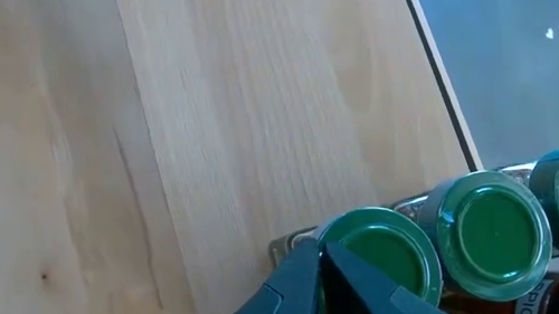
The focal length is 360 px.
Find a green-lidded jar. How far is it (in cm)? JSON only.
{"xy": [387, 253], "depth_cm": 11.3}
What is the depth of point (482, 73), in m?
1.265
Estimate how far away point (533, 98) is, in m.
1.281
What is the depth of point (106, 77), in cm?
26.1
